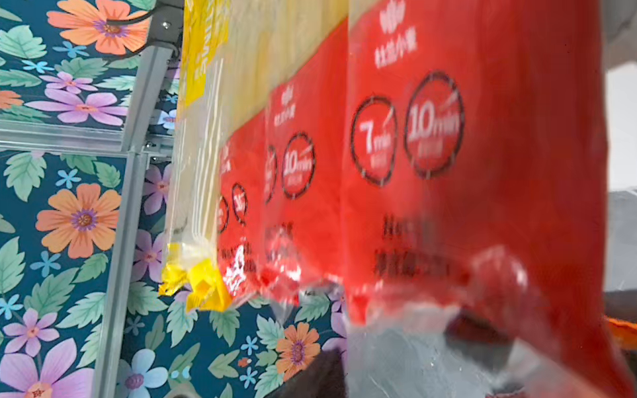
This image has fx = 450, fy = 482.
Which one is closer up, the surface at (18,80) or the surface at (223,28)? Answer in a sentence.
It looks like the surface at (223,28) is nearer.
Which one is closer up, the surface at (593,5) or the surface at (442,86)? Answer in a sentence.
It looks like the surface at (593,5) is nearer.
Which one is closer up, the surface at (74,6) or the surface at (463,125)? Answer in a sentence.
It looks like the surface at (463,125) is nearer.
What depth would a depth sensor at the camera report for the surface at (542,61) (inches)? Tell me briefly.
2.7 inches, roughly.
